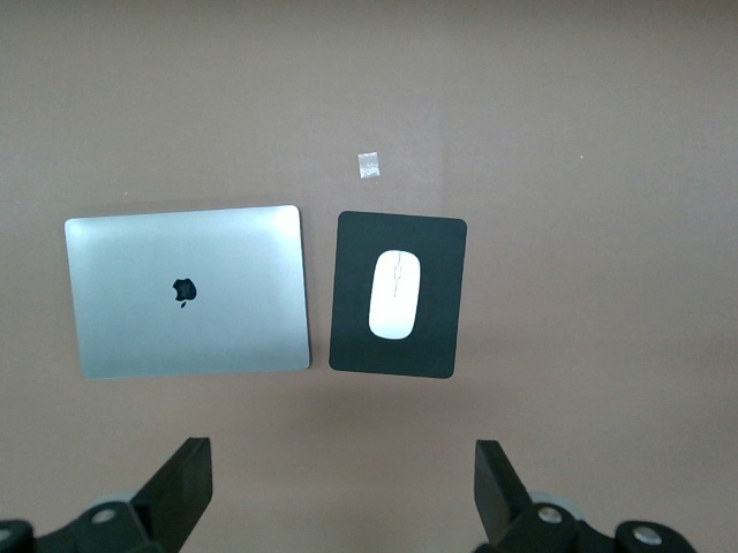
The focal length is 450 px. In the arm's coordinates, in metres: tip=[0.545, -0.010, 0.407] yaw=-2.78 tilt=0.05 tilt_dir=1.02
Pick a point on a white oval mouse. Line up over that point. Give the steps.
White oval mouse: at (396, 285)
Where the gripper would land: (377, 292)
Error right in the picture ≈ 0.024 m
Error up in the picture ≈ 0.009 m
Picture right, in the arm's axes = (cos(yaw), sin(yaw)) = (cos(-2.78), sin(-2.78)) = (-0.935, -0.354)
Picture up, in the arm's axes = (-sin(yaw), cos(yaw)) = (0.354, -0.935)
Move = error right × picture right + error up × picture up = 0.024 × (-0.935, -0.354) + 0.009 × (0.354, -0.935) = (-0.019, -0.017) m
Goal = tip + move = (0.545, -0.010) + (-0.019, -0.017) = (0.526, -0.027) m
Length of the move = √((-0.019)² + (-0.017)²) = 0.025 m
Lined up before the move (within 0.02 m)? 0.025 ≥ 0.02, so no
